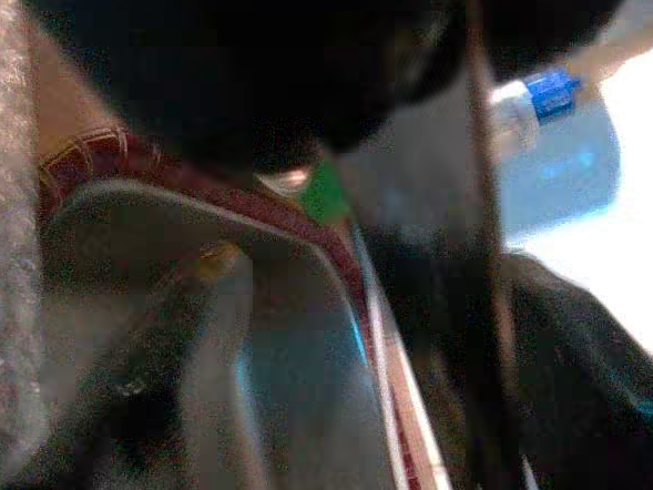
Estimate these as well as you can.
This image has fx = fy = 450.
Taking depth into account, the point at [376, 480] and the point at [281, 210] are 245 millimetres apart.
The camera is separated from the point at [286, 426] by 415 millimetres.
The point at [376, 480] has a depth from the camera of 384 millimetres.
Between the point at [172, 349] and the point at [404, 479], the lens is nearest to the point at [172, 349].
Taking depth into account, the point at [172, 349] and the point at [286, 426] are 380 millimetres apart.
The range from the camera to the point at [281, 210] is 312 millimetres.
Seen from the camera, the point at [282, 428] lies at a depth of 416 millimetres.
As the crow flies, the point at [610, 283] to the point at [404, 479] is 259 millimetres.
